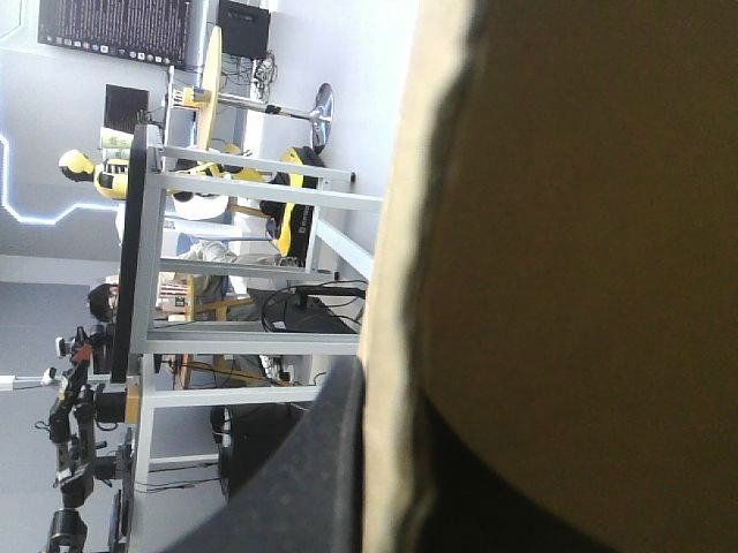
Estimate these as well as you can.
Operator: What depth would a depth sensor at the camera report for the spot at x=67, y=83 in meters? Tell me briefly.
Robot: Estimated at 4.83 meters.
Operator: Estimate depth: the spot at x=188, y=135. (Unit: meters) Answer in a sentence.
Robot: I'd estimate 4.69 meters.
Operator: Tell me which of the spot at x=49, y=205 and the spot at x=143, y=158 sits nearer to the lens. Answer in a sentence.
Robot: It looks like the spot at x=143, y=158 is nearer.
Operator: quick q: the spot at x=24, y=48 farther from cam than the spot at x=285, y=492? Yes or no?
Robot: Yes
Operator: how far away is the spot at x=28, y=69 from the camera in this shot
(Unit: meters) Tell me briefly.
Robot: Roughly 4.73 meters.
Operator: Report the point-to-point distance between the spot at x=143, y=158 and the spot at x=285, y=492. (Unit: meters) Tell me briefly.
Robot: Just about 2.22 meters.
